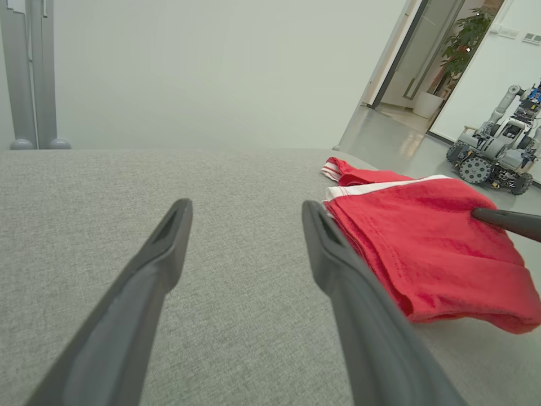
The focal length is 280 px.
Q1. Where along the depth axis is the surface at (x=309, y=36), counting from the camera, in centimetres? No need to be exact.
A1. 76 cm

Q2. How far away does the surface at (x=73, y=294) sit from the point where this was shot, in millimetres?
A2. 152 mm

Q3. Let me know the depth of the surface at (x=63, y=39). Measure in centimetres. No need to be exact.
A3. 43 cm

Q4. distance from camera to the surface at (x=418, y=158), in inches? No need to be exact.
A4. 107 in

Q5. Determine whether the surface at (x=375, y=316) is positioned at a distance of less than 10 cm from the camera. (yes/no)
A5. yes

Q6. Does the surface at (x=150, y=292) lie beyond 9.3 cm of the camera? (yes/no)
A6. no

